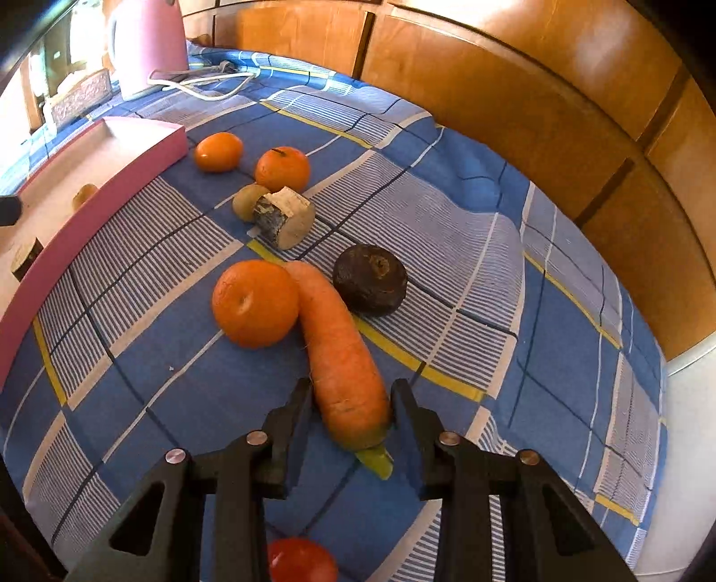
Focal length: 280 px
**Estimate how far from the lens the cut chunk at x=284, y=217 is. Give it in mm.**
139 millimetres

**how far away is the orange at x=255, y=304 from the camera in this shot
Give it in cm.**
11.0 centimetres

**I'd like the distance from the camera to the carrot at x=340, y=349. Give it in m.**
0.115 metres

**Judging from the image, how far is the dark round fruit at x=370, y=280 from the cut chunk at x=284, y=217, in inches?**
2.3 inches

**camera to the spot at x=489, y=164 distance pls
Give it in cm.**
25.0 centimetres

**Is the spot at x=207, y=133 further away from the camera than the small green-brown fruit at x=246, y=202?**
yes

